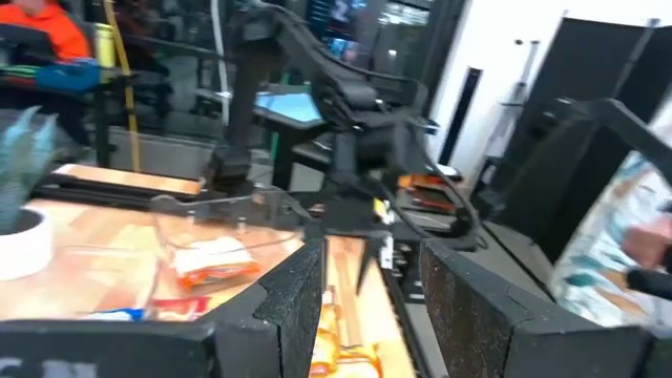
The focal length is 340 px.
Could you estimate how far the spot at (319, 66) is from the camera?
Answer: 1.5 ft
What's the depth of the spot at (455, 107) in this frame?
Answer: 10.5 ft
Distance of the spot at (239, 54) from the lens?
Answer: 1.9 ft
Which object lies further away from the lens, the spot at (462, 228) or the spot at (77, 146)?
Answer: the spot at (77, 146)
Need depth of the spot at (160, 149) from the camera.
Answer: 10.0 ft
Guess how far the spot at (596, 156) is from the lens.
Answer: 8.1 ft
